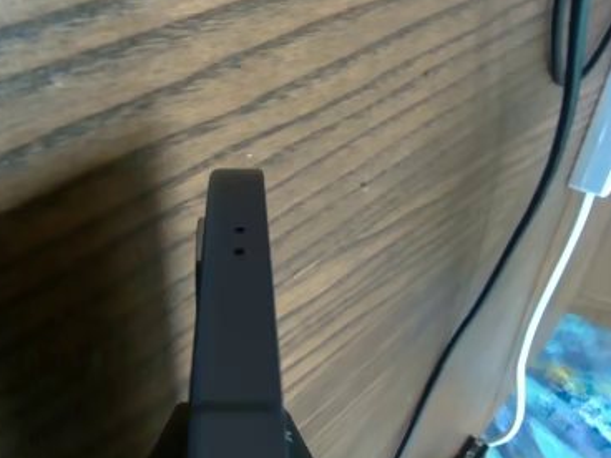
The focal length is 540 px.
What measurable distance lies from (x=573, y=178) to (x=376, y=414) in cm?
26.1

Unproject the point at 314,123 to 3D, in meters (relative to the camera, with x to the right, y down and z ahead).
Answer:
(0.002, -0.025, 0.128)

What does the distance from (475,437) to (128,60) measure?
0.599 meters

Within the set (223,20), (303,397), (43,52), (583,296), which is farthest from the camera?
(583,296)

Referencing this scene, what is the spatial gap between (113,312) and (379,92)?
91 millimetres

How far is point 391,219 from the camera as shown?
0.186m

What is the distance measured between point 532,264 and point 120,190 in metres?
0.412

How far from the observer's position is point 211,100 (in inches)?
3.88

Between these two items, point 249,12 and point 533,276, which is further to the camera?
point 533,276

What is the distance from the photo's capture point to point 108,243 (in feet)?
0.297

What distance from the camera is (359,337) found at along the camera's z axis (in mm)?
205

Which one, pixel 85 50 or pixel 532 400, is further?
pixel 532 400

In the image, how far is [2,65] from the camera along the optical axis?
0.216ft

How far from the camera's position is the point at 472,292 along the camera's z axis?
12.54 inches

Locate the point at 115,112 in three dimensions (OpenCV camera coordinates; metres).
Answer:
(-0.030, -0.018, 0.082)

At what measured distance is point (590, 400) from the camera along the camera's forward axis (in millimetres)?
930

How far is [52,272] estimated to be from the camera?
0.083 meters

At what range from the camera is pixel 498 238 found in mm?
319

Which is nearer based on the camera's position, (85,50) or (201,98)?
(85,50)

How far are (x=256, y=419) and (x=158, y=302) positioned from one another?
50 millimetres

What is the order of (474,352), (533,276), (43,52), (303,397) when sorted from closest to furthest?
1. (43,52)
2. (303,397)
3. (474,352)
4. (533,276)

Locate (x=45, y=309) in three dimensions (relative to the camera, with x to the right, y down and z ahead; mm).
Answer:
(-43, 13, 85)

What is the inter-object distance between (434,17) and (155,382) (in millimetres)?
123
